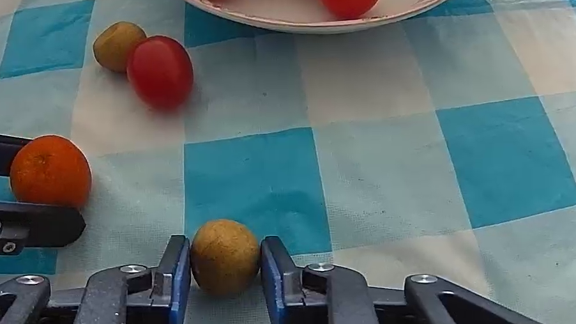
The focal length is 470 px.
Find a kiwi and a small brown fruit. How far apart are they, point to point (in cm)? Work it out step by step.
Kiwi: pixel (117, 46), depth ≈ 21.9 cm
Small brown fruit: pixel (225, 256), depth ≈ 13.3 cm
Gap across the image ≈ 9.3 cm
Depth gap = 21.9 - 13.3 = 8.6 cm
Straight-line distance = √(gap across the image² + depth gap²) = √(9.3² + 8.6²) = 12.7 cm
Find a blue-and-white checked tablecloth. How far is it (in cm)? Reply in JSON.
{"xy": [509, 143], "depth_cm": 17.7}
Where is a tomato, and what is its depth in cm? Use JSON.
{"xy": [161, 73], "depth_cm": 20.1}
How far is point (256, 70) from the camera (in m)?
0.220
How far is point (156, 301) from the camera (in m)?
0.095
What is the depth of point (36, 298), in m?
0.080
